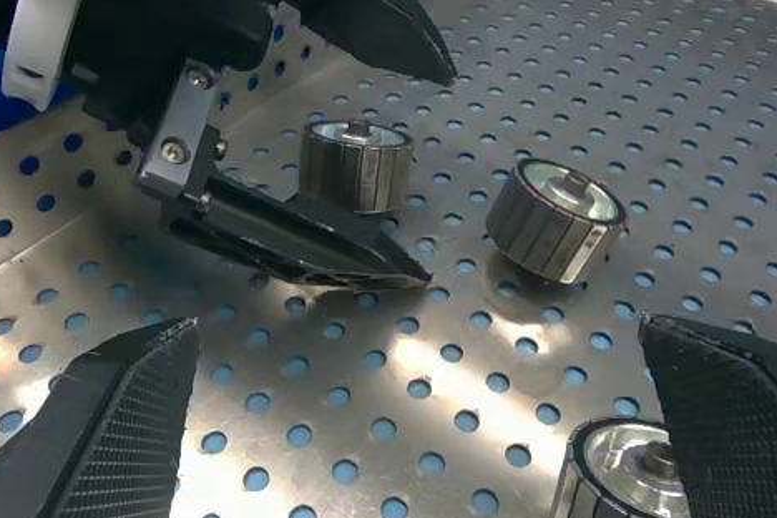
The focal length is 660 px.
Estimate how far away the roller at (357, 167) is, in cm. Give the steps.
True size ~ 3.7 cm
Opposite edges: (299, 167), (410, 167)
Apparent size = 410 - 299 = 111 px
Distance = focal length * true size / apparent size = 660 * 3.7 / 111 = 22.0 cm
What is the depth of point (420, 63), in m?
0.239
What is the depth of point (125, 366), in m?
0.076
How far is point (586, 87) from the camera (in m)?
0.294
